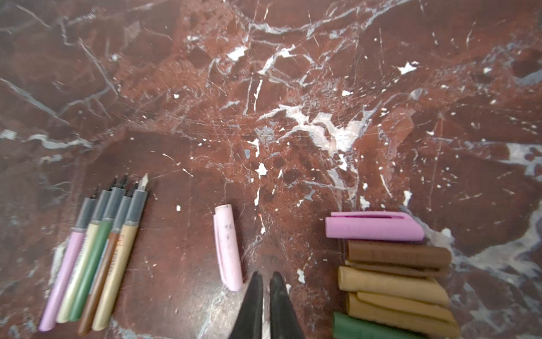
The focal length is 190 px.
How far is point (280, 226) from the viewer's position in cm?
15.1

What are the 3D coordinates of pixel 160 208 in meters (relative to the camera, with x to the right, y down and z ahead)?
(-0.104, 0.034, 0.176)

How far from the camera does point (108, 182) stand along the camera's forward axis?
0.196m

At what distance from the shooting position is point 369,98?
163 millimetres

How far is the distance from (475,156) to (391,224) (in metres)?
0.076

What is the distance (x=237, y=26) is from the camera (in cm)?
21.3

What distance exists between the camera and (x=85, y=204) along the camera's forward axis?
0.596 feet

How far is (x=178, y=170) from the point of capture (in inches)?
7.18

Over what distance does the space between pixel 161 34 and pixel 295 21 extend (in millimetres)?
167

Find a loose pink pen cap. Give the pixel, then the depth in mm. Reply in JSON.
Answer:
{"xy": [228, 247], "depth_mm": 145}

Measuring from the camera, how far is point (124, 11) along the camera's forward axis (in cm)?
26.4

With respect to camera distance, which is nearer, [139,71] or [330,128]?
[330,128]

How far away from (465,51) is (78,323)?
390 mm

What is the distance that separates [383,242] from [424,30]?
0.556 ft

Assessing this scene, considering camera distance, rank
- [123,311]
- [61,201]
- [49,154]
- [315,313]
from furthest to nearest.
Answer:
1. [49,154]
2. [61,201]
3. [123,311]
4. [315,313]

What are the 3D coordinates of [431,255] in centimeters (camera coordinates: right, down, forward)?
(9.7, 4.8, 12.0)

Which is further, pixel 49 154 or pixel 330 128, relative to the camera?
pixel 49 154

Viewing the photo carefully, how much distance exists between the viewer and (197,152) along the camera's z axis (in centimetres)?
18.3
